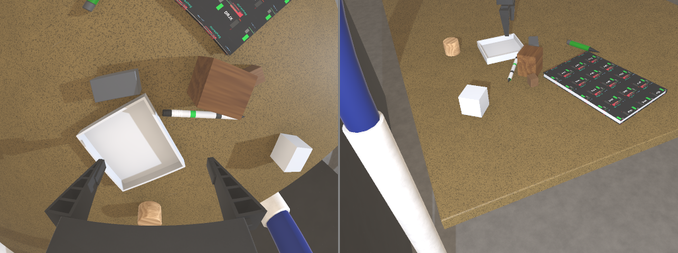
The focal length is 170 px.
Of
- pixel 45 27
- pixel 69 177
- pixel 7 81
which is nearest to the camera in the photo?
pixel 45 27

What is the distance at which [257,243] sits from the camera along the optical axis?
1.379ft

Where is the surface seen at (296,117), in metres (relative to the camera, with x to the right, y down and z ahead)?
(0.233, -0.016, 0.251)

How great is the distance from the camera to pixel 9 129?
0.224 meters

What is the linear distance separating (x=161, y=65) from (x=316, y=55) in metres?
0.274

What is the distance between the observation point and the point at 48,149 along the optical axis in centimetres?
24.6

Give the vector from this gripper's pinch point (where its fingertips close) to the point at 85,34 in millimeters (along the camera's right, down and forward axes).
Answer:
(-94, -153, 23)

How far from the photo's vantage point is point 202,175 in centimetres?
28.6

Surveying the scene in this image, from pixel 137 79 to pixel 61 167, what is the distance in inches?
8.71

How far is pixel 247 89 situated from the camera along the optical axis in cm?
16.0

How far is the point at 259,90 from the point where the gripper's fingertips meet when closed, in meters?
0.187

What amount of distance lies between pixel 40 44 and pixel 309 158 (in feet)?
1.853

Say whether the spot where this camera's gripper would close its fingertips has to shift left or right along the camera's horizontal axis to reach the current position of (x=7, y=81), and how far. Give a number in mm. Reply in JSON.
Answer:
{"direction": "left", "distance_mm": 258}

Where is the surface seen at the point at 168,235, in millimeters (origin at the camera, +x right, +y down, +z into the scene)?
(0, 53, 71)

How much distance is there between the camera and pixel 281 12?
0.175 meters

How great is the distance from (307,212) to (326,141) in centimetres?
28.9

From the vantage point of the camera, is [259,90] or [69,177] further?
[69,177]

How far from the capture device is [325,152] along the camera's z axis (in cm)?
30.1

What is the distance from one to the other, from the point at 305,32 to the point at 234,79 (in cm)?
19.6

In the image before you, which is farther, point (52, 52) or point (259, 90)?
point (259, 90)

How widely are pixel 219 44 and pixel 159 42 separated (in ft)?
0.253

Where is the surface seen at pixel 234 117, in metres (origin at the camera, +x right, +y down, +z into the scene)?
(0.070, -0.010, 0.172)

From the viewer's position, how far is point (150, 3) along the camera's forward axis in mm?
170

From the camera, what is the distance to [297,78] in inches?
8.66

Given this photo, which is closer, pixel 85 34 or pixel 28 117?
pixel 85 34

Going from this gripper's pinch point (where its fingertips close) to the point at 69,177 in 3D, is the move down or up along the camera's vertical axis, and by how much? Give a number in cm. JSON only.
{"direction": "down", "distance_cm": 6.0}

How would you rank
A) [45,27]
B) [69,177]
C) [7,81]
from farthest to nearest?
[69,177], [7,81], [45,27]
